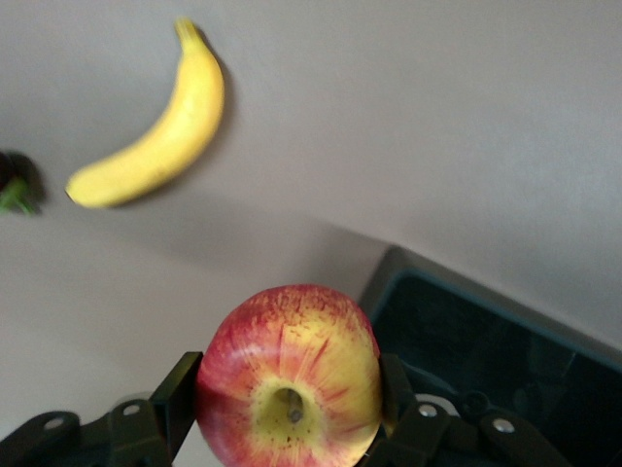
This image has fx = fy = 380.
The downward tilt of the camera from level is 76 deg.
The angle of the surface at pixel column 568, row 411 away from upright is 89 deg.
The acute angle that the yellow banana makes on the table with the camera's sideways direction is 52 deg.
